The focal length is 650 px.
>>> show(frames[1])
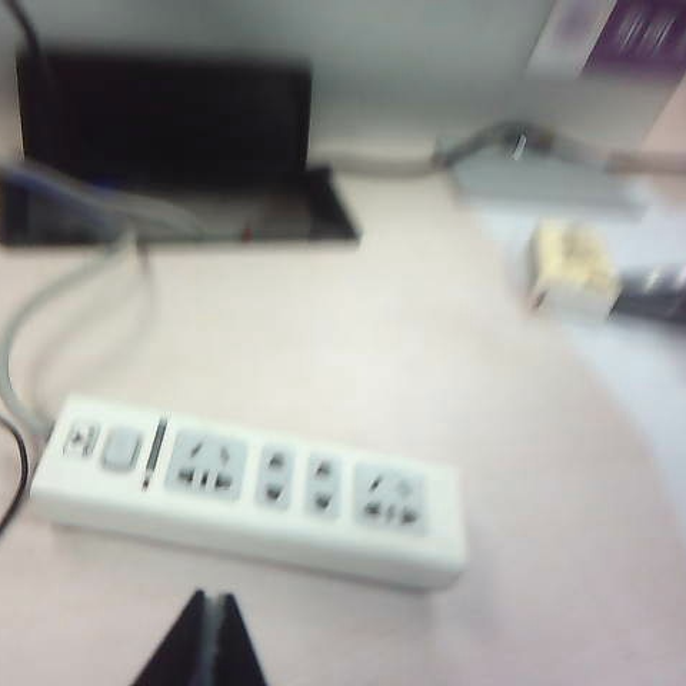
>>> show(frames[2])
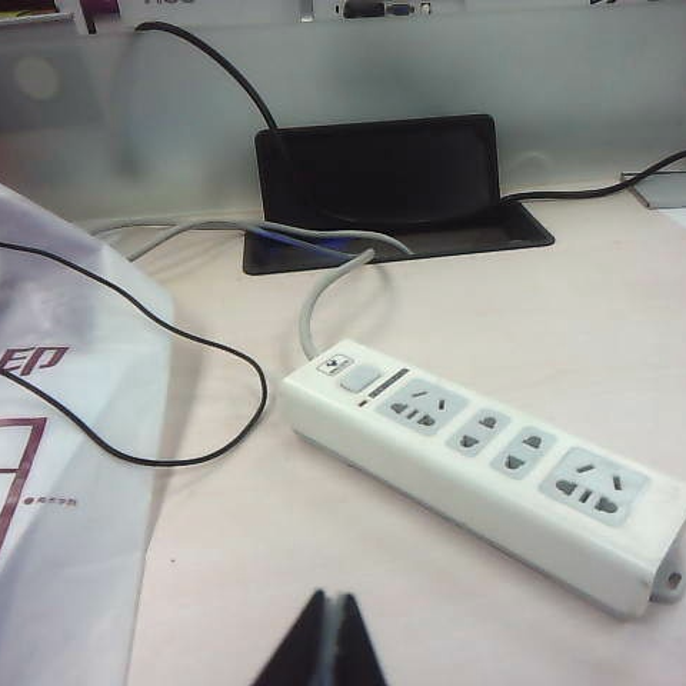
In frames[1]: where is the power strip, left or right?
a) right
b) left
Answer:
b
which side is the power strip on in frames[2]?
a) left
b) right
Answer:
b
